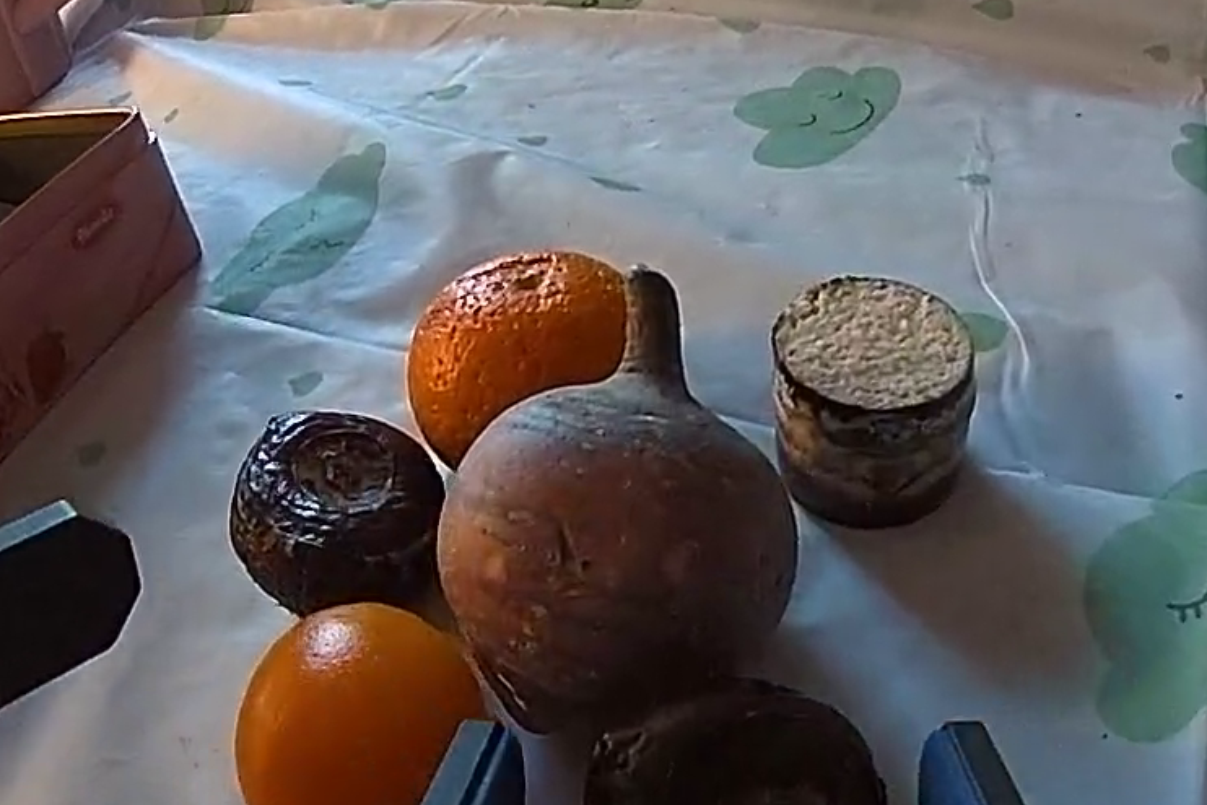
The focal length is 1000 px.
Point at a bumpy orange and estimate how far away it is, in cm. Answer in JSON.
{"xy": [518, 345], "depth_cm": 16.0}
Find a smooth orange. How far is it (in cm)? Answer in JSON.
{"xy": [342, 729], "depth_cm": 11.6}
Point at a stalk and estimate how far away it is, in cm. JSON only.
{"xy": [649, 330], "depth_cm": 14.0}
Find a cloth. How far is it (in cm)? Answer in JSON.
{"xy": [1025, 176], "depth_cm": 23.7}
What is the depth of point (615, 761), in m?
0.116
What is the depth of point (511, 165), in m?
0.251
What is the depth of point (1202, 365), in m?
0.182
